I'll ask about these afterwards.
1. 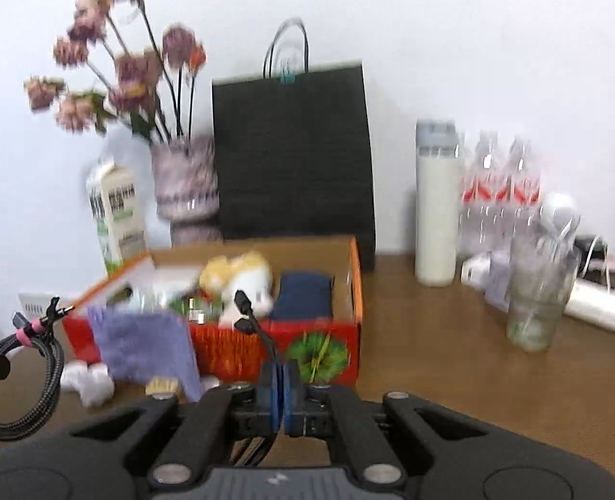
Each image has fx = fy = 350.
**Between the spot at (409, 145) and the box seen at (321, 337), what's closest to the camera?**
It looks like the box seen at (321, 337) is nearer.

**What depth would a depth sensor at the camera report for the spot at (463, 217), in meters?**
Roughly 0.572 meters from the viewpoint.

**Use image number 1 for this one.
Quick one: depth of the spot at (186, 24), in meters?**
It's roughly 0.578 meters from the lens.

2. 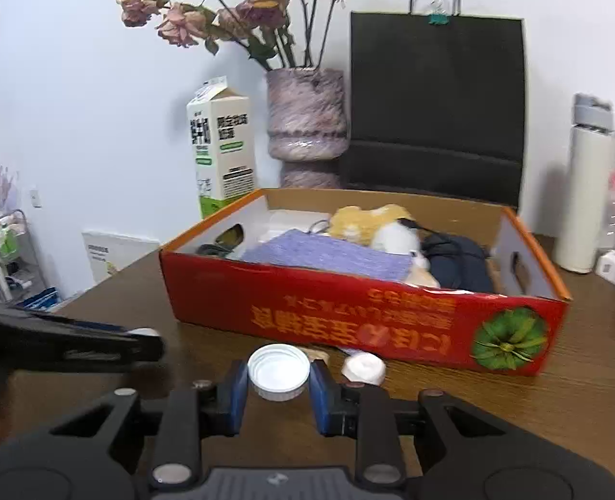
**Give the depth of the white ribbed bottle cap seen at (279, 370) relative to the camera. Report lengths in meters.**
Close to 0.133 meters.

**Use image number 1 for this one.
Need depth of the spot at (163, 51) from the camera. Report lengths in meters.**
That's 0.450 meters.

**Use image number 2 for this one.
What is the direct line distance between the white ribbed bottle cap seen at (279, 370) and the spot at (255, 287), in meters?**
About 0.136 meters.

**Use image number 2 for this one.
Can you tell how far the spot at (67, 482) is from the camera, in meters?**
Depth: 0.041 meters.

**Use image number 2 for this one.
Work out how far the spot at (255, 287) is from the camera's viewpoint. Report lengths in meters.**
0.265 meters, roughly.

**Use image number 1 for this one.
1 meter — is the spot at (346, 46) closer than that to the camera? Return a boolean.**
True

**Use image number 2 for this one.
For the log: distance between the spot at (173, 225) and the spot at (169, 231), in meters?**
0.029 meters or so.

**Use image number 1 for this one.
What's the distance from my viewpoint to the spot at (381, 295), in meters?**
Around 0.484 meters.

